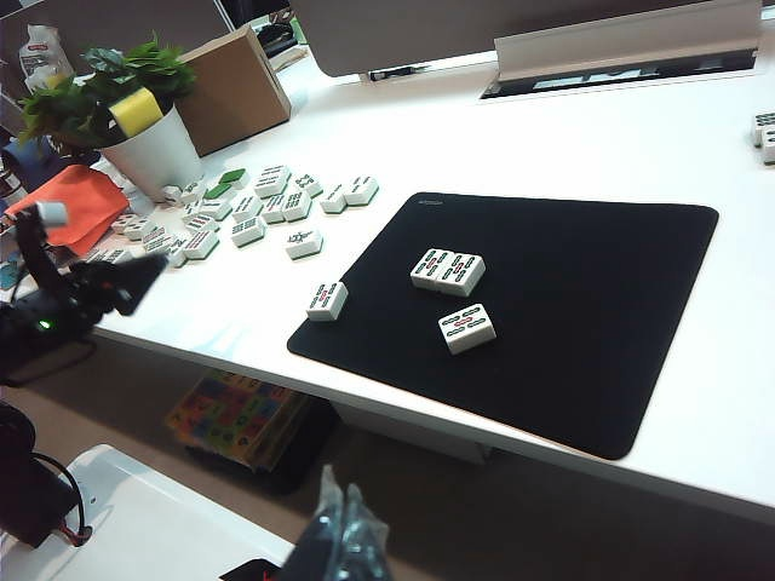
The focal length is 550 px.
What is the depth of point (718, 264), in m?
0.478
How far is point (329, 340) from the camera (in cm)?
58.4
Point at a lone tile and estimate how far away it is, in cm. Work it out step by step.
Location: (328, 301)
Endpoints: (320, 320), (335, 282)
Size in pixels = √((335 - 320)² + (320 - 282)²) = 41 px
Actual size ≈ 4.6 cm
Depth = focal length × actual size / size in pixels = 550 × 4.6 / 41 = 61.7 cm
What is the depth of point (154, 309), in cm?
76.6
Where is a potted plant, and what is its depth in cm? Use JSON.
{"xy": [162, 154], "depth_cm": 101.2}
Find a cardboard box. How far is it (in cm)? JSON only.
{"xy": [236, 85], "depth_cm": 108.5}
